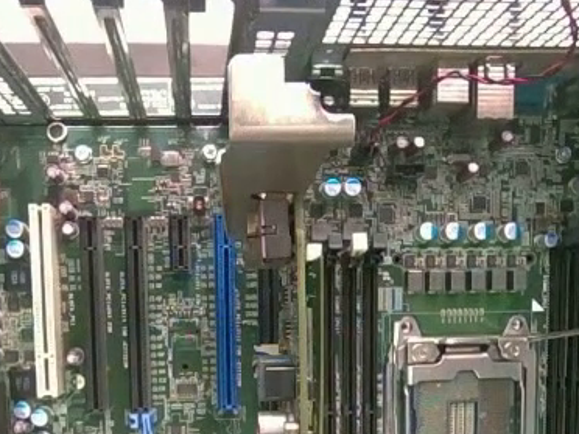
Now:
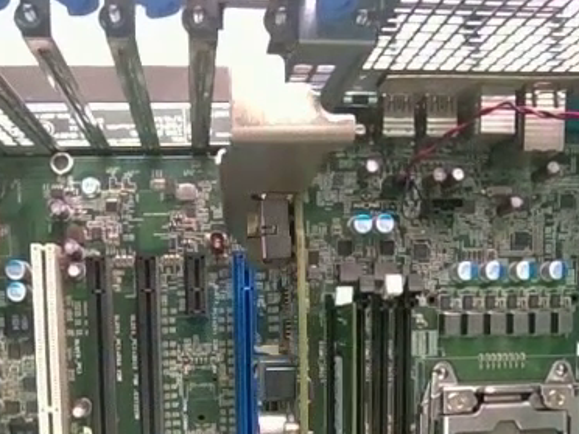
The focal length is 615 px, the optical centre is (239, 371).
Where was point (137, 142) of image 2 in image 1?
[126, 113]
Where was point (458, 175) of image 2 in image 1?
[419, 142]
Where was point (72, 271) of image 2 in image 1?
[66, 229]
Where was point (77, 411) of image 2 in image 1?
[70, 358]
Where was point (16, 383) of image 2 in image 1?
[15, 334]
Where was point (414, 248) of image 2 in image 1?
[381, 211]
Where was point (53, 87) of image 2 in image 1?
[49, 59]
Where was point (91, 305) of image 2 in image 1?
[83, 262]
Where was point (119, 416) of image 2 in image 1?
[109, 364]
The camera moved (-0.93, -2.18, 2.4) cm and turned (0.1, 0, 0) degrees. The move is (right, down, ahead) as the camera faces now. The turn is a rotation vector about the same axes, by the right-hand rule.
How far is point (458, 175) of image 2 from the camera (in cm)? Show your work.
Same point in image 1: (419, 142)
Lens distortion: small
With the camera's turn undone = (419, 142) rotated by (-0.1, 0, 0) degrees = (419, 143)
Parallax in x = 419 - 458 = -39 px
Pixels from centre = 419 - 239 = 180 px
Depth = (focal length × move right - pixels from centre × move ahead) / parallax = (615 × (-0.93) - 180 × 2.4) / (-39) = (-571.95 - 432) / (-39) = -1003.95 / (-39) = 25.7 cm
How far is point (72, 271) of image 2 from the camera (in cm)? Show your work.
Same point in image 1: (66, 229)
Lens distortion: small
With the camera's turn undone = (66, 229) rotated by (-0.1, 0, 0) degrees = (66, 230)
Parallax in y = 230 - 271 = -41 px
Pixels from centre = 230 - 371 = -141 px
Depth = (focal length × move down - pixels from centre × move ahead) / parallax = (615 × (-2.18) - (-141) × 2.4) / (-41) = (-1340.7 - (-338.4)) / (-41) = -1002.3 / (-41) = 24.4 cm
